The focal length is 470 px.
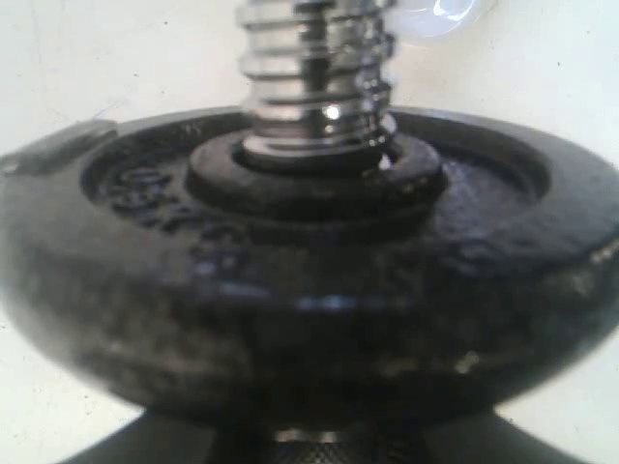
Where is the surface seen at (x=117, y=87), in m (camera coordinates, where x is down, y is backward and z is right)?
(-0.045, -0.175, -0.070)

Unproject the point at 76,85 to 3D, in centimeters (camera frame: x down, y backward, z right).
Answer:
(-4.5, -17.2, -8.3)

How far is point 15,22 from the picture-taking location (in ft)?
0.56

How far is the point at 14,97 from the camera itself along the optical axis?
6.62 inches

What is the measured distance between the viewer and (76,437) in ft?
0.55

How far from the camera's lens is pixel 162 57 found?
18.0 cm

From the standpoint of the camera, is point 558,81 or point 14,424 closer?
point 14,424

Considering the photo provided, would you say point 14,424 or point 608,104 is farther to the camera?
point 608,104

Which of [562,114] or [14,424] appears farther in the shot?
[562,114]

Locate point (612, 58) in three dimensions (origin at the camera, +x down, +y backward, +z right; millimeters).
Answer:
(-70, -220, 139)

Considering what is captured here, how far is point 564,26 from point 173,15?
170 mm

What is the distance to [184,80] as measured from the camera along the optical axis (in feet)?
0.59

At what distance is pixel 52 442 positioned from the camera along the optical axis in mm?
165

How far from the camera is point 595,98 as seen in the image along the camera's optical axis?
21.7 centimetres

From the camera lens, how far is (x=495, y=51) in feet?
0.69

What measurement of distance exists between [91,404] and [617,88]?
25.4cm

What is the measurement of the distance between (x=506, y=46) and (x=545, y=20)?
0.02 metres

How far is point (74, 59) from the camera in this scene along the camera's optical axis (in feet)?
0.57

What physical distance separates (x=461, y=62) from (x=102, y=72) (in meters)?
0.14

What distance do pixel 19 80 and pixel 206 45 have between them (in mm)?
66
